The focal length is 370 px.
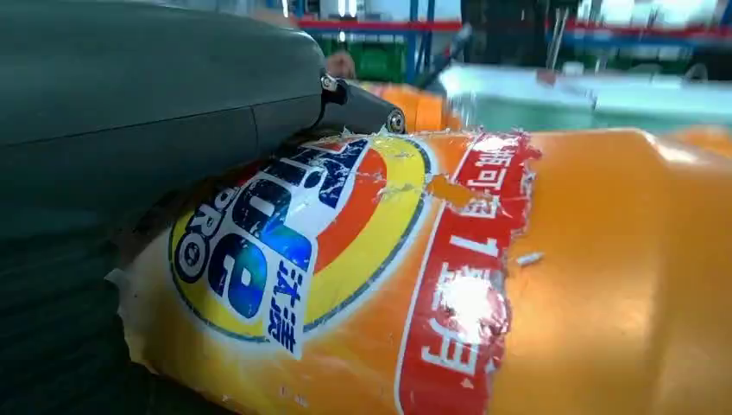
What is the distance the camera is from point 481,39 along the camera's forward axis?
1.58 meters

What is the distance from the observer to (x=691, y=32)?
5.269 ft

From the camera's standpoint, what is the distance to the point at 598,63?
183.8 cm
